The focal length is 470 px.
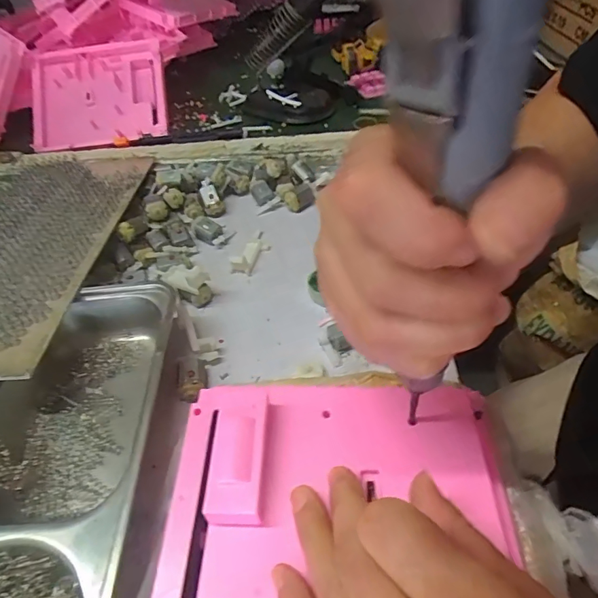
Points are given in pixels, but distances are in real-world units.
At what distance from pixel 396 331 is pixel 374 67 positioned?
59.5 cm

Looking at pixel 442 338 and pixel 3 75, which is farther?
pixel 3 75

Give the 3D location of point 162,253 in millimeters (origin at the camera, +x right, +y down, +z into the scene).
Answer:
(-121, -41, 415)

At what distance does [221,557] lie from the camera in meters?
0.203

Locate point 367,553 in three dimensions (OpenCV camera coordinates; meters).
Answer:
(0.023, 0.087, 0.158)

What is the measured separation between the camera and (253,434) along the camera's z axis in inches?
8.85

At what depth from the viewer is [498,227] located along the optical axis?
0.124 metres

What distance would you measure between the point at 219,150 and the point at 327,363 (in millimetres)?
309

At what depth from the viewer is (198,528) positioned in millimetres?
211

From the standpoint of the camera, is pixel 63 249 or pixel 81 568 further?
pixel 63 249

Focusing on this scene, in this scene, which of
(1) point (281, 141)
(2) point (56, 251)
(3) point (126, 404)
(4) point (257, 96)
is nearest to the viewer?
(3) point (126, 404)

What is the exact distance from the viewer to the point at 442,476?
8.72 inches

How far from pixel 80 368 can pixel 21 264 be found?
10.2 centimetres

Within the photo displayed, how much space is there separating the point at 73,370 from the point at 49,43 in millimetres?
576

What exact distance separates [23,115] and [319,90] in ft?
1.275

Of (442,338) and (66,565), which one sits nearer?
(442,338)

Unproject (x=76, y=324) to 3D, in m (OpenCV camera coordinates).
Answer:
(-0.169, 0.019, 0.352)

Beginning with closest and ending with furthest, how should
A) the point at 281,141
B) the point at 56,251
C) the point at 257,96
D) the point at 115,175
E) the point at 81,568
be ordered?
the point at 81,568 → the point at 56,251 → the point at 115,175 → the point at 281,141 → the point at 257,96

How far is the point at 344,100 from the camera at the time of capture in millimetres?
608

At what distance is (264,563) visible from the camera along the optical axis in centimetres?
20.1

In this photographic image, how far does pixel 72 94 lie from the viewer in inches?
22.91

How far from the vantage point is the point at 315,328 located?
358 millimetres

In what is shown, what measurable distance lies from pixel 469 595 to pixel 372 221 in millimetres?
113
